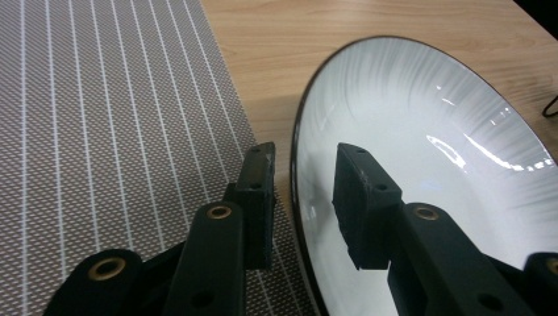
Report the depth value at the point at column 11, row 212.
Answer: 0.122 m
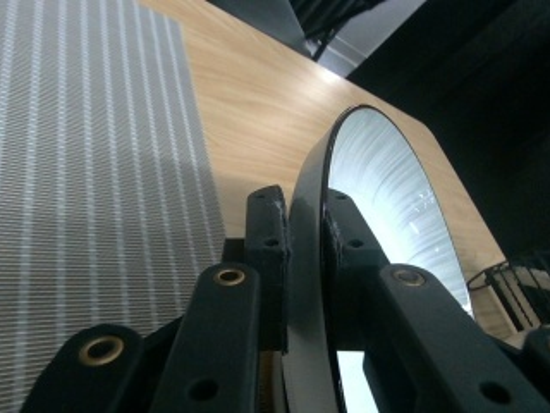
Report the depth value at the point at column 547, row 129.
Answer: 1.235 m
